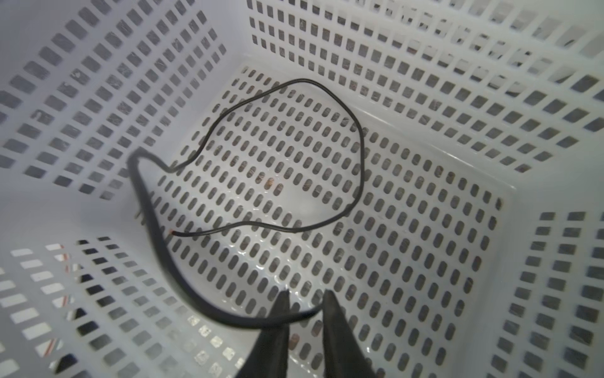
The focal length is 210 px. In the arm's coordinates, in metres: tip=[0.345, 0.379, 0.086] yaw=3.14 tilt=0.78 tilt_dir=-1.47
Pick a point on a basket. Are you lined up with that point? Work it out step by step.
Basket: at (460, 265)
Going straight down, the gripper lands at: (311, 284)
Offset right in the picture ≈ 0.107 m
Offset up in the picture ≈ 0.012 m
Picture right, in the arm's axes = (cos(yaw), sin(yaw)) = (cos(3.14), sin(3.14)) = (-1.000, 0.002)
Picture up, in the arm's axes = (-sin(yaw), cos(yaw)) = (-0.002, -1.000)
Move = offset right × picture right + offset up × picture up = 0.107 × (-1.000, 0.002) + 0.012 × (-0.002, -1.000) = (-0.107, -0.012) m
Target = tip + move = (0.345, 0.379) + (-0.107, -0.012) = (0.238, 0.367) m
Length of the move = √((-0.107)² + (-0.012)²) = 0.108 m
Lined up (within 0.02 m)? 0.108 ≥ 0.02, so no
